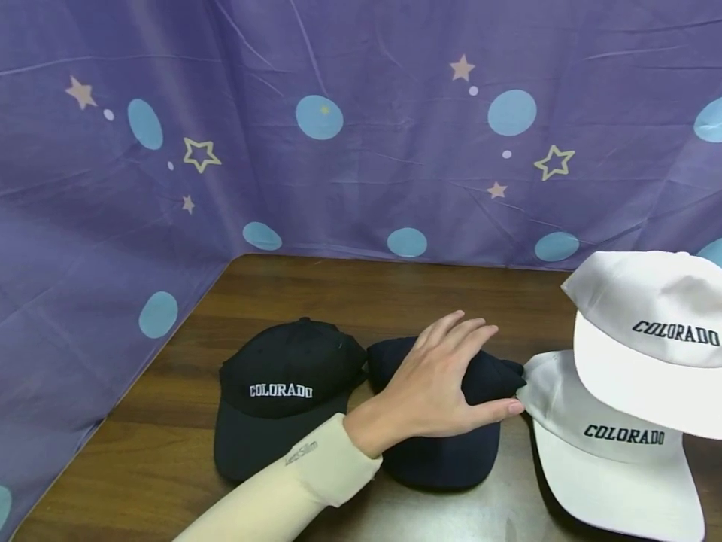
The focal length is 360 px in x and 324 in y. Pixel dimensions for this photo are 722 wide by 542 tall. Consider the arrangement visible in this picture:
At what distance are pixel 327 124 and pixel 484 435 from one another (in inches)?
21.34

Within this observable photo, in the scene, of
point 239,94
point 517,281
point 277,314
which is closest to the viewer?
point 239,94

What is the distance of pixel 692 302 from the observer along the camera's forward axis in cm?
33.7

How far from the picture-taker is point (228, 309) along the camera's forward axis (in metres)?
0.69

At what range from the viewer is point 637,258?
1.164 ft

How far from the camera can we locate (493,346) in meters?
0.58

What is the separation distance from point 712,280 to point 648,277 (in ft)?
0.20

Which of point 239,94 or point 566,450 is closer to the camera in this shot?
point 566,450

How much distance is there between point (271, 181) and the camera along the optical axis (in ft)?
2.26

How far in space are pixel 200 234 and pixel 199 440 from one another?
38.9 centimetres

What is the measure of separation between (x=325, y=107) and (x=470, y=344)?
0.44 metres

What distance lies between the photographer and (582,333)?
0.40 meters

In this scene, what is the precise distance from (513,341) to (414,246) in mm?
293

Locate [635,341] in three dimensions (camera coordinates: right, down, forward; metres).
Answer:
(0.301, 0.086, 0.361)

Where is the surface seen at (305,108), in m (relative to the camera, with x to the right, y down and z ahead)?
(-0.082, -0.273, 0.559)

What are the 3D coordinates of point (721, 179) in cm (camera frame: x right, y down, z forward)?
(58.1, -16.3, 51.3)

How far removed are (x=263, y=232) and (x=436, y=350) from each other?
0.53 meters

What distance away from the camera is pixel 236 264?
2.702 feet

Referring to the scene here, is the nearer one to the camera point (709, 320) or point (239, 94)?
point (709, 320)

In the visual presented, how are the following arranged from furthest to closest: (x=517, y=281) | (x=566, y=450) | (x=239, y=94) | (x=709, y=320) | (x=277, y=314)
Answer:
(x=517, y=281) > (x=277, y=314) > (x=239, y=94) > (x=566, y=450) > (x=709, y=320)

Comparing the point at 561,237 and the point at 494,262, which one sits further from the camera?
the point at 494,262

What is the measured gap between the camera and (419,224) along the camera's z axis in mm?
713

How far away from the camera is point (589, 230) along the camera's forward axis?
664 mm
